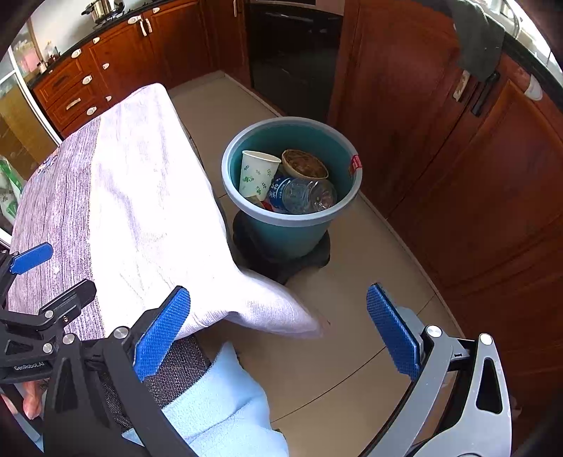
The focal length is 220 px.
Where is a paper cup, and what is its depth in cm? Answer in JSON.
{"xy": [257, 172], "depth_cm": 36.1}
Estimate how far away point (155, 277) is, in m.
0.200
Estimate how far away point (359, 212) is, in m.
0.759
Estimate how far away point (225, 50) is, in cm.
96.8
